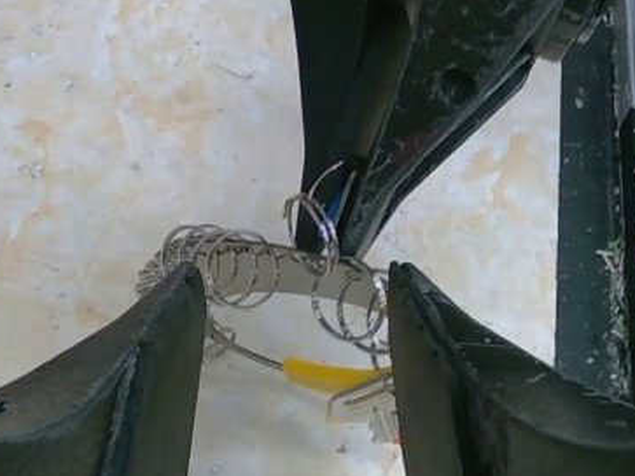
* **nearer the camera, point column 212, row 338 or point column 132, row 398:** Point column 132, row 398.
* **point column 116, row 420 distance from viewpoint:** 0.079m.
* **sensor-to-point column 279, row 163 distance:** 0.357m.
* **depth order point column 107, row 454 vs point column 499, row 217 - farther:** Point column 499, row 217.
